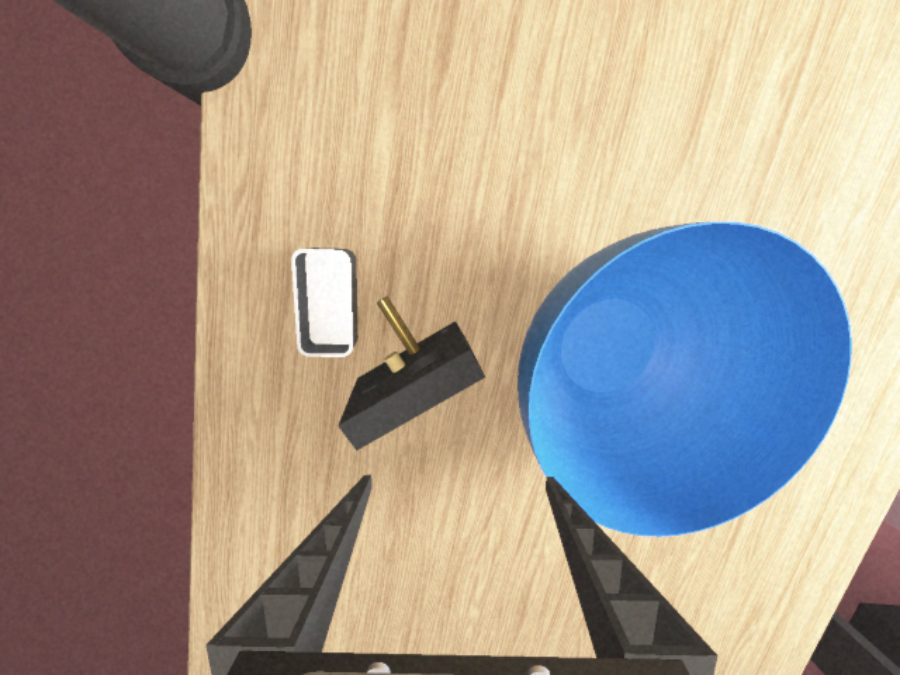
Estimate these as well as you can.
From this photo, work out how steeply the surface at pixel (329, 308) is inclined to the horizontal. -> 0°.
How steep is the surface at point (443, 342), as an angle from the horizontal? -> 90°.
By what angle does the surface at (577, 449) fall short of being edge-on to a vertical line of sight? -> 34°.
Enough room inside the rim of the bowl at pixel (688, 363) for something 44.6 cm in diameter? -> Nope.
